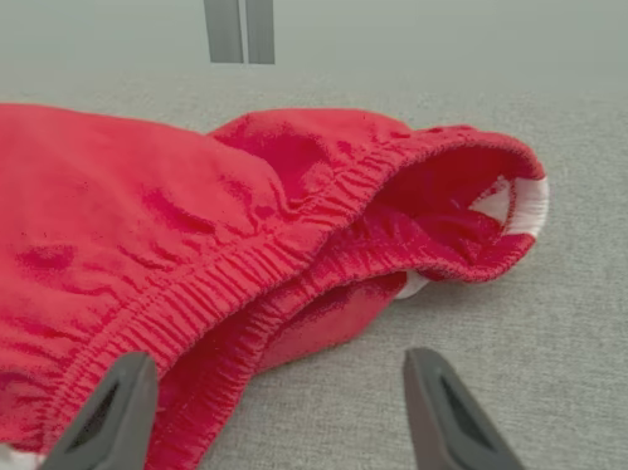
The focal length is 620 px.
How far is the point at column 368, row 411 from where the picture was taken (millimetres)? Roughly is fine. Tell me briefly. The point at column 368, row 411 lies at roughly 182 millimetres from the camera.
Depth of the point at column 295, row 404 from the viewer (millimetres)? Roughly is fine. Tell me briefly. The distance from the camera to the point at column 295, row 404 is 183 millimetres.
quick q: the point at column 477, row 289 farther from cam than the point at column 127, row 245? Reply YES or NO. YES
